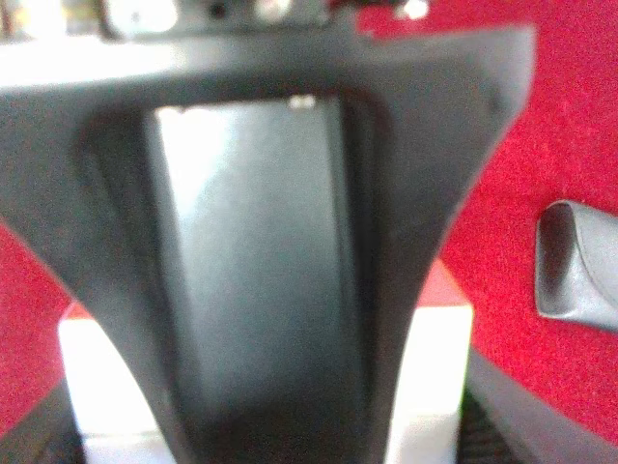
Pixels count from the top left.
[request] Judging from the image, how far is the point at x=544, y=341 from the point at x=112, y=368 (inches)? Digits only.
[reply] 11.5
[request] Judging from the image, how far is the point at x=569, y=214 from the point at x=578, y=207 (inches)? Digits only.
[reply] 0.2
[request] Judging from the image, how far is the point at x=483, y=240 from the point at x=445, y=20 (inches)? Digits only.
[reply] 5.8
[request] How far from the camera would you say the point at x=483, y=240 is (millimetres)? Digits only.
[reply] 337
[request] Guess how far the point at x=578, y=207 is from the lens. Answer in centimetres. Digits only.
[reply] 31.9
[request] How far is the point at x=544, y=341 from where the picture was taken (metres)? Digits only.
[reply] 0.333
